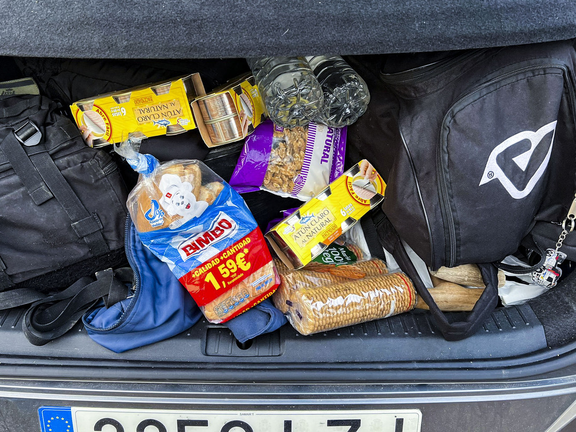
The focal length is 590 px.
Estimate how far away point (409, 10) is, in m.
0.650
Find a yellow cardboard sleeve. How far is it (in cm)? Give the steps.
Position in the image: (138, 111)
Edges: (78, 124), (205, 92)
Size in the image = sqrt((205 - 78)^2 + (124 - 92)^2) = 131 px
Physical size: about 19.4 cm
Depth = focal length * physical size / size in the image = 590 * 19.4 / 131 = 87.4 cm
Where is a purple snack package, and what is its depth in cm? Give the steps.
Position in the image: (291, 159)
Edges: (233, 172), (344, 150)
Size in the image = sqrt((344 - 233)^2 + (172 - 150)^2) = 113 px
Physical size: about 18.2 cm
Depth = focal length * physical size / size in the image = 590 * 18.2 / 113 = 95.0 cm
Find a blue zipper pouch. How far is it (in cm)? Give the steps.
Position in the image: (162, 307)
Edges: (85, 313), (285, 318)
Size in the image = sqrt((285 - 85)^2 + (318 - 313)^2) = 200 px
Physical size: about 28.0 cm
Depth = focal length * physical size / size in the image = 590 * 28.0 / 200 = 82.6 cm
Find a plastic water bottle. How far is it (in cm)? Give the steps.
Position in the image: (288, 90)
Edges: (263, 58), (312, 120)
Size in the image = sqrt((312 - 263)^2 + (120 - 58)^2) = 79 px
Physical size: about 13.0 cm
Depth = focal length * physical size / size in the image = 590 * 13.0 / 79 = 97.1 cm
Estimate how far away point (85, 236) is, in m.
0.854
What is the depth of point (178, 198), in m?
0.839
